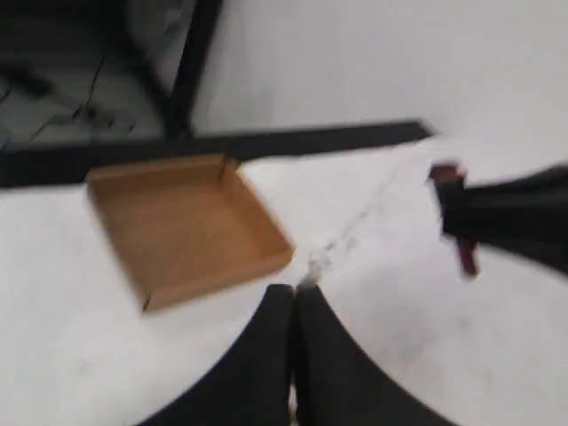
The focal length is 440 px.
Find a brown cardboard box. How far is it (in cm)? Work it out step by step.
Location: (190, 231)
Endpoints: (112, 244), (255, 198)
Size in pixels = sqrt((255 - 112)**2 + (244 - 198)**2) = 150 px
Real size ~ 15.7 cm
Depth = focal length * real size / size in pixels = 440 * 15.7 / 150 = 46.1 cm
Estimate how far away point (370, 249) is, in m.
0.50
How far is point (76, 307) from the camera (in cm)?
34.1
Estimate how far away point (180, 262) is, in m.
0.40
